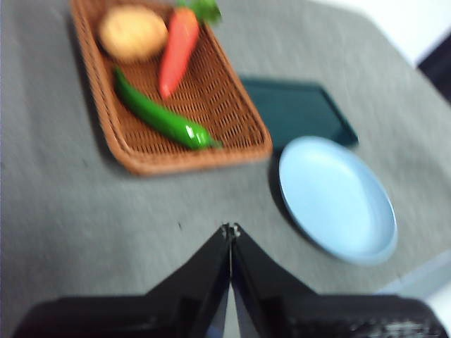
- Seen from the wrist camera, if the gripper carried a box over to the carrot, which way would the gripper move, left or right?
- Left
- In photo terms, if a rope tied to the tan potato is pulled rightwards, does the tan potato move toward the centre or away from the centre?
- Toward the centre
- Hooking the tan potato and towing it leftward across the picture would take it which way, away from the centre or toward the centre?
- Away from the centre
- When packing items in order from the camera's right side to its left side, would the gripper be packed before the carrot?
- Yes
